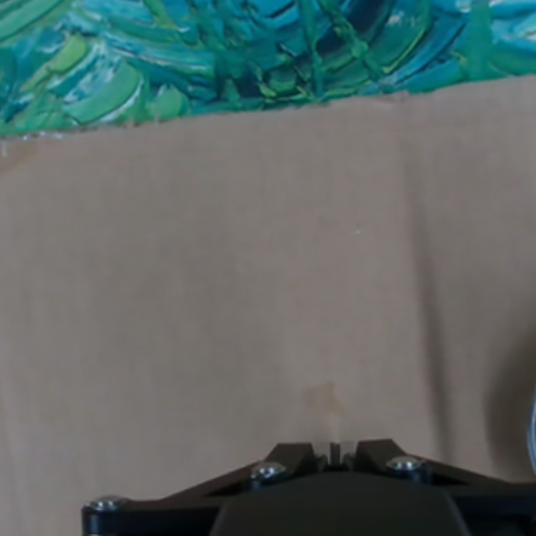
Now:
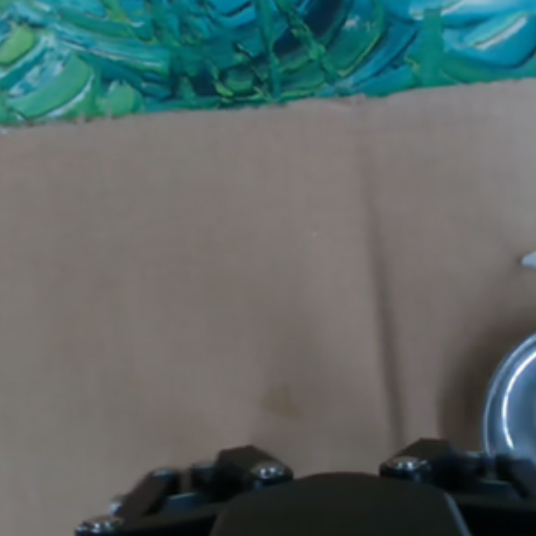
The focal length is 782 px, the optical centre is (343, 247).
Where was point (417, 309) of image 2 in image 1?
[463, 309]
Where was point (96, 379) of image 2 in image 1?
[147, 373]
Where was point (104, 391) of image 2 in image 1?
[156, 384]
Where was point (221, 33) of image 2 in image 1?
[264, 35]
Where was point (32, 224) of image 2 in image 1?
[86, 225]
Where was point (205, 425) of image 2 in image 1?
[252, 420]
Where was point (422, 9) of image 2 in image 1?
[469, 1]
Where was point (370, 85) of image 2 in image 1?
[414, 81]
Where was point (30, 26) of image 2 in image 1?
[82, 35]
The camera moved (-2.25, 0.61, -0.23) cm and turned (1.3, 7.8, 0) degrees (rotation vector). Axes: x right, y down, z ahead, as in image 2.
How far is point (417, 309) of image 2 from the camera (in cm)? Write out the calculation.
Same point in image 1: (463, 309)
Lens distortion: small
With the camera's turn undone = (463, 309) rotated by (-1.3, -7.8, 0) degrees = (356, 326)
Disparity in x = 356 - 417 = -61 px
Pixels from centre = 356 - 343 = 13 px
Depth = (focal length * move right - pixels from centre * move ahead) / disparity = (782 * (-2.25) - 13 * (-0.23)) / (-61) = (-1759.5 - (-2.99)) / (-61) = -1756.51 / (-61) = 28.8 cm
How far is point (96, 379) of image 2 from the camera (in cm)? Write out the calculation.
Same point in image 1: (147, 373)
Lens distortion: small
With the camera's turn undone = (147, 373) rotated by (-1.3, -7.8, 0) degrees = (28, 397)
Disparity in x = 28 - 96 = -68 px
Pixels from centre = 28 - 343 = -315 px
Depth = (focal length * move right - pixels from centre * move ahead) / disparity = (782 * (-2.25) - (-315) * (-0.23)) / (-68) = (-1759.5 - 72.45) / (-68) = -1831.95 / (-68) = 26.9 cm
